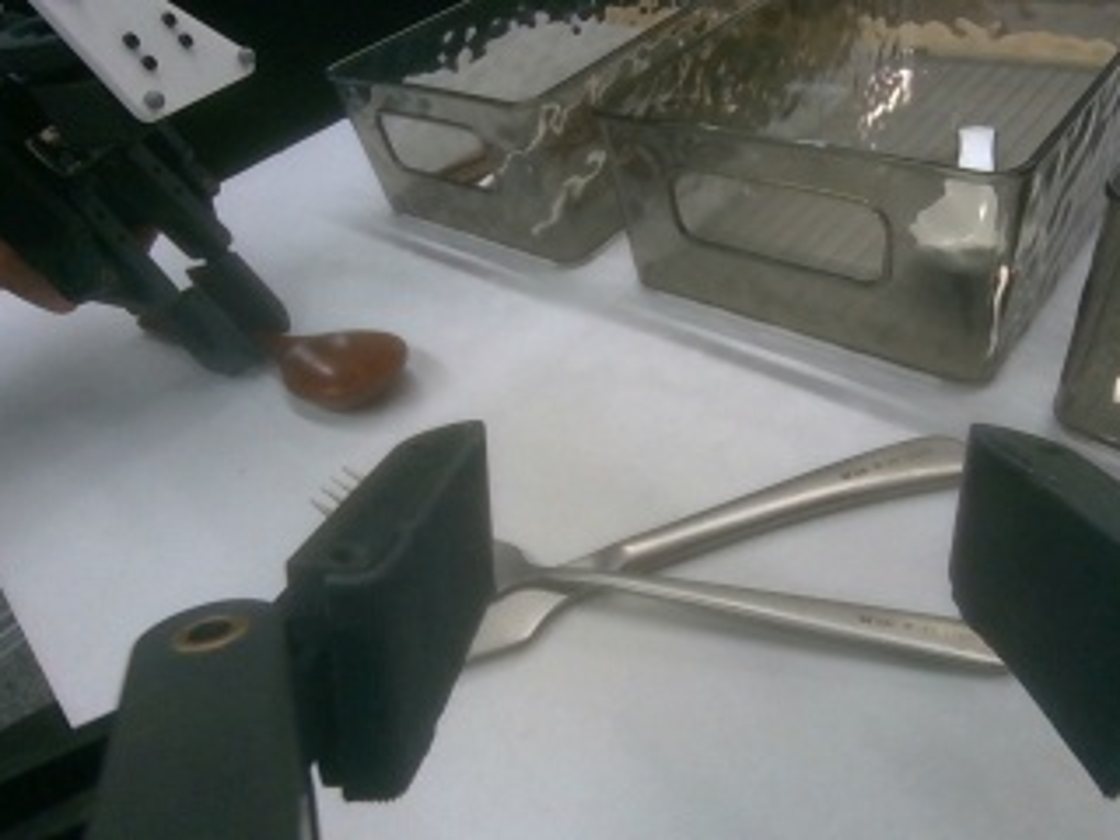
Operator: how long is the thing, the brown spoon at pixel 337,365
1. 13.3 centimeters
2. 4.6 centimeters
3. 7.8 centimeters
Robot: 2
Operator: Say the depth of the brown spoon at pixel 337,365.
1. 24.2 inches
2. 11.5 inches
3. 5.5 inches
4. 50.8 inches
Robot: 2
